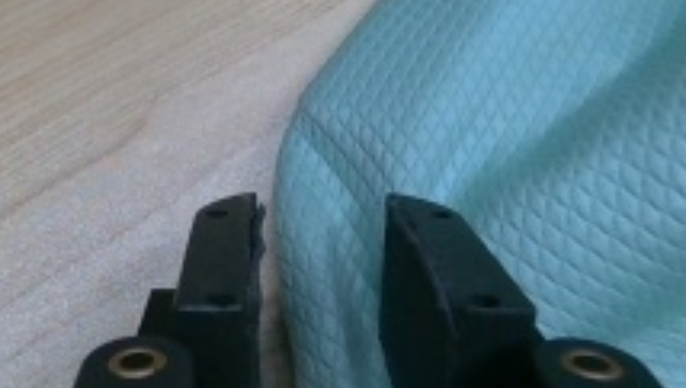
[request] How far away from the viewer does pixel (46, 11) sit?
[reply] Around 5.4 inches.
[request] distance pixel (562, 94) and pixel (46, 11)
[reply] Approximately 3.9 inches.
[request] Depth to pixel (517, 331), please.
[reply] 2.9 inches.
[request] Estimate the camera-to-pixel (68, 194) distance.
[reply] I'd estimate 4.7 inches.
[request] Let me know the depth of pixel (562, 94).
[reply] I'd say 4.7 inches.
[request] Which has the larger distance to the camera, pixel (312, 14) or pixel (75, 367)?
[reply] Pixel (312, 14) is the more distant one.
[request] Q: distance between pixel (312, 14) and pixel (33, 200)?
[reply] roughly 2.7 inches
